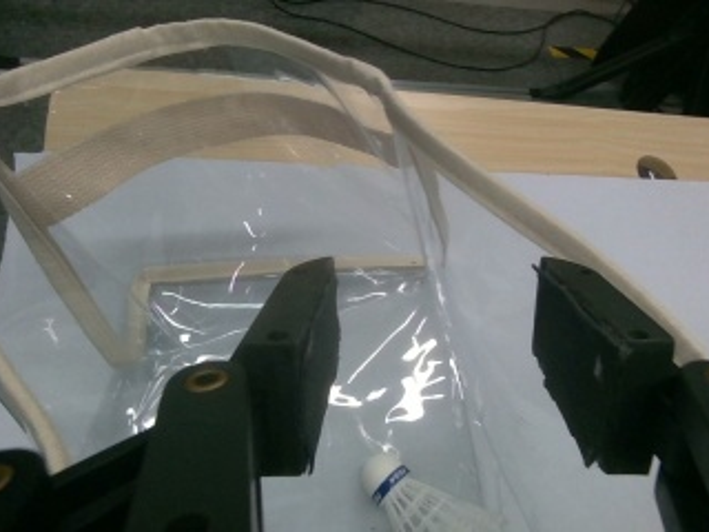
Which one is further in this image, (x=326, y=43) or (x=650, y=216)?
(x=326, y=43)

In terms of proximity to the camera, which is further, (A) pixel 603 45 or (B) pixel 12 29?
(A) pixel 603 45

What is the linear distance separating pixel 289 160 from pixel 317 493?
9.01 inches

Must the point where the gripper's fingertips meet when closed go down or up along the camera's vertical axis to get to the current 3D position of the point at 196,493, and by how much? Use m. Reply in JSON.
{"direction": "down", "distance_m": 0.017}

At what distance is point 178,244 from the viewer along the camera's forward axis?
320 millimetres

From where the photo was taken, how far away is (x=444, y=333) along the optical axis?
1.087 ft

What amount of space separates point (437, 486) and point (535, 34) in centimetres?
168.4

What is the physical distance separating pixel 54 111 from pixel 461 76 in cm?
128.1

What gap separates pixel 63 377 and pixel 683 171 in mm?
580

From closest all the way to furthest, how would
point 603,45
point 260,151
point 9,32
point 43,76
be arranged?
point 43,76 → point 260,151 → point 9,32 → point 603,45

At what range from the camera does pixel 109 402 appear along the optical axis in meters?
0.277

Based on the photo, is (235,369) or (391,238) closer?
(235,369)

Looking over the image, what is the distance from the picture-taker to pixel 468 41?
1.492 metres

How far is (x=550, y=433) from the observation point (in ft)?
1.040

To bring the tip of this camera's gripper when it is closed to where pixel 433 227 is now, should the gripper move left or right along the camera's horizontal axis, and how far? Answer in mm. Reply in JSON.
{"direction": "right", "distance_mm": 40}

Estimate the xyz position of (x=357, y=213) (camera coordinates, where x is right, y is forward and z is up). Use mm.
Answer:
(3, 357, 39)

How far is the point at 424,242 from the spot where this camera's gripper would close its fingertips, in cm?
24.5

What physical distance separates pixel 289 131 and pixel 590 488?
294 millimetres

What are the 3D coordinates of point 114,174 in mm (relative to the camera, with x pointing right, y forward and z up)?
(-111, 230, 43)

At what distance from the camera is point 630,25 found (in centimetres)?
137.7

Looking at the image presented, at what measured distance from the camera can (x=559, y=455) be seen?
0.311 meters

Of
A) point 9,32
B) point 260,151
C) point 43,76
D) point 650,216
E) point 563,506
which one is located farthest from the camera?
point 9,32

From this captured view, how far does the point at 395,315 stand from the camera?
33.0cm

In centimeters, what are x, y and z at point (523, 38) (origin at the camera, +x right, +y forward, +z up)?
(56.7, 155.6, 76.0)

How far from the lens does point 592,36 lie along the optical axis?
1641mm

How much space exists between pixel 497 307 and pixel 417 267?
0.067 meters

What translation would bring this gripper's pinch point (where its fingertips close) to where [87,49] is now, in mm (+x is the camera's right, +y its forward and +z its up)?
(-127, 90, 95)
